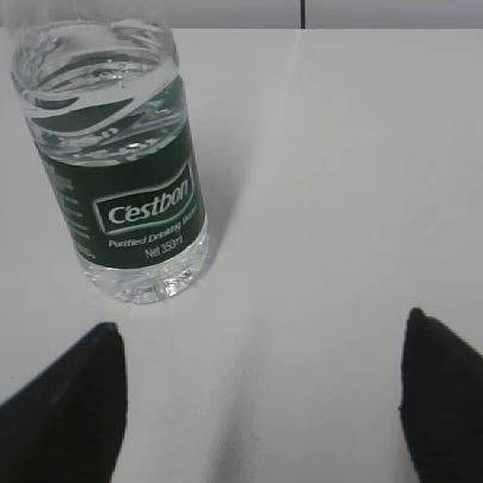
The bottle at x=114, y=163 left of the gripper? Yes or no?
Yes.
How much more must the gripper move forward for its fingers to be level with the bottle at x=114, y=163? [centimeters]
About 10.5 cm.
